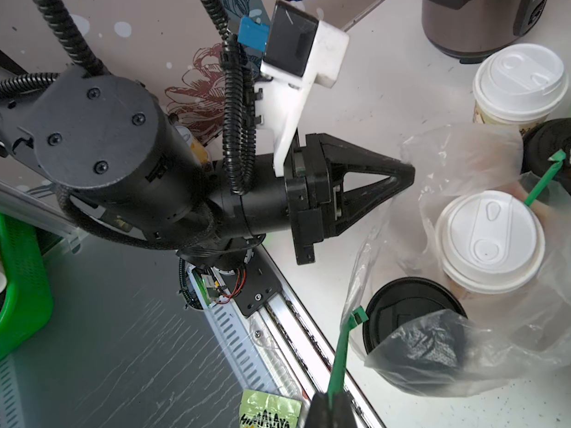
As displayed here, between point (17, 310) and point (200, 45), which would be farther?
point (200, 45)

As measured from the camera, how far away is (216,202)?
224 mm

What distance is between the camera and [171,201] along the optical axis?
0.628 ft

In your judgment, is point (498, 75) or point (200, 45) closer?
point (498, 75)

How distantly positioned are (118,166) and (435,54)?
60.7 centimetres

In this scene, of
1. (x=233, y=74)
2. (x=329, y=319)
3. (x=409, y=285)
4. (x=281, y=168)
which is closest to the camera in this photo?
(x=233, y=74)

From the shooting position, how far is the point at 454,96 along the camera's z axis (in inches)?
20.38

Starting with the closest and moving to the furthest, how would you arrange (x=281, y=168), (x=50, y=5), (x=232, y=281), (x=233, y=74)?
(x=50, y=5) → (x=233, y=74) → (x=281, y=168) → (x=232, y=281)

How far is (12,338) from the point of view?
56.6 cm

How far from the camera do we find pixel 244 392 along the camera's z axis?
1.437 feet

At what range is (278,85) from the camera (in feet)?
0.670

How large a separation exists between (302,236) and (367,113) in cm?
42.2

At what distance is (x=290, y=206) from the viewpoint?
203 millimetres

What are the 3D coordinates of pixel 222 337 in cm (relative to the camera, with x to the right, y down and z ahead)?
(-9.3, 17.9, 49.0)

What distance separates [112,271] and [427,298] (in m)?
0.572

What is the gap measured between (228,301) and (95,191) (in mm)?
375

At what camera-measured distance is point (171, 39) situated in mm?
600

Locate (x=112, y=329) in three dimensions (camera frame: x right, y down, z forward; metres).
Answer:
(-0.288, 0.185, 0.566)

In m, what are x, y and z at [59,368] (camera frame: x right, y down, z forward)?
(-0.374, 0.245, 0.571)

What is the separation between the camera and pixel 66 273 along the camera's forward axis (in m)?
0.656

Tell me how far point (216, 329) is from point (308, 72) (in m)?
0.415

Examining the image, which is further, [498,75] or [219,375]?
[219,375]

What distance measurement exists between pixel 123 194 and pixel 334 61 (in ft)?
0.437
